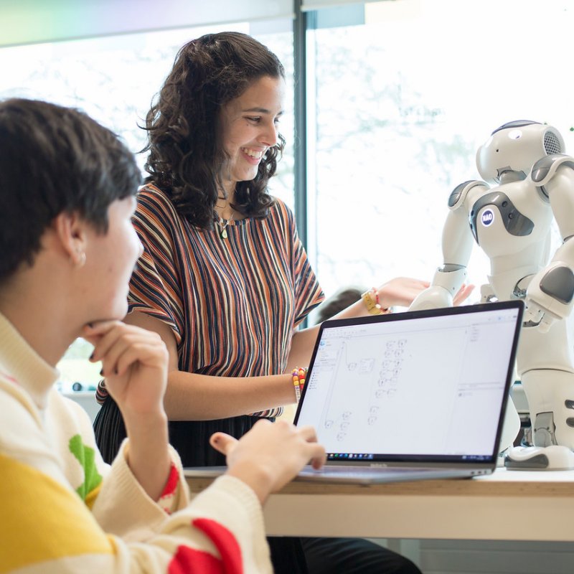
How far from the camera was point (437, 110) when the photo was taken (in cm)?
311

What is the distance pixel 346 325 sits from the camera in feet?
3.73

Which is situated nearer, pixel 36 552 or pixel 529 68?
pixel 36 552

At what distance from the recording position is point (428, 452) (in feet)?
3.00

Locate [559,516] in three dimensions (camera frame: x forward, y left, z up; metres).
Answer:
(0.82, -0.30, -0.25)

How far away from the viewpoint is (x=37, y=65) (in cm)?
355

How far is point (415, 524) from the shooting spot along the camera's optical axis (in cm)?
86

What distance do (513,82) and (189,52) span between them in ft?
6.20

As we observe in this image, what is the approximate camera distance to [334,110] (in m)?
3.27

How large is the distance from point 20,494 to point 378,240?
2612mm

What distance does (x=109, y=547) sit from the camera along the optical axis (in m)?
0.62

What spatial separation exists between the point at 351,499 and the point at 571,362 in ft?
1.84

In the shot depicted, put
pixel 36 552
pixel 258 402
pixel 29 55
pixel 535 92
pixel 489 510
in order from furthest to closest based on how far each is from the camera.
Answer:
pixel 29 55, pixel 535 92, pixel 258 402, pixel 489 510, pixel 36 552

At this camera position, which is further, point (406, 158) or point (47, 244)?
point (406, 158)

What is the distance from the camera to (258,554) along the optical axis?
70 cm

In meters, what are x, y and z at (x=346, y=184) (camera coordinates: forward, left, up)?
(3.21, -0.25, 0.44)

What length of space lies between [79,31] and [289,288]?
255 centimetres

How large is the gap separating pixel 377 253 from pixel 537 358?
189 centimetres

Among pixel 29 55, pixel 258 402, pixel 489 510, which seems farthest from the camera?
pixel 29 55

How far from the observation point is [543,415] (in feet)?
3.99

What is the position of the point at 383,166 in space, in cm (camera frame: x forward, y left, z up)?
(317, -40, 50)

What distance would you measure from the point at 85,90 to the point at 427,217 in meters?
1.69

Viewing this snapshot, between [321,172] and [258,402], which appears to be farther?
[321,172]
